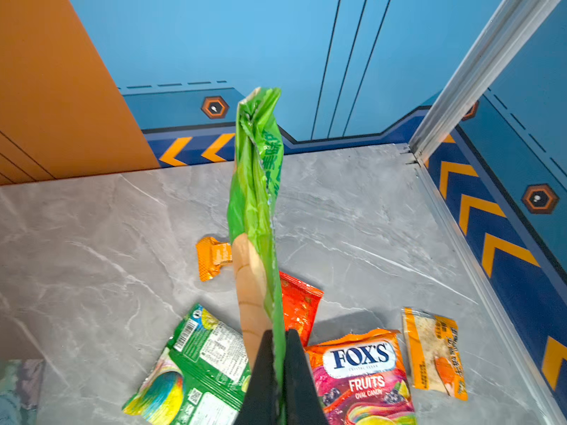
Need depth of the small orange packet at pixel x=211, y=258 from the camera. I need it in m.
0.386 metres
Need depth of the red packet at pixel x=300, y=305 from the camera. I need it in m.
0.357 metres
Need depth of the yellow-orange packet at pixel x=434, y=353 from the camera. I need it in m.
0.339 metres
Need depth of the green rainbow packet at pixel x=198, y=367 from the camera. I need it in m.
0.304 metres
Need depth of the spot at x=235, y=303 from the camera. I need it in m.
0.370 metres
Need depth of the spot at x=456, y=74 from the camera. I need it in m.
0.437 metres
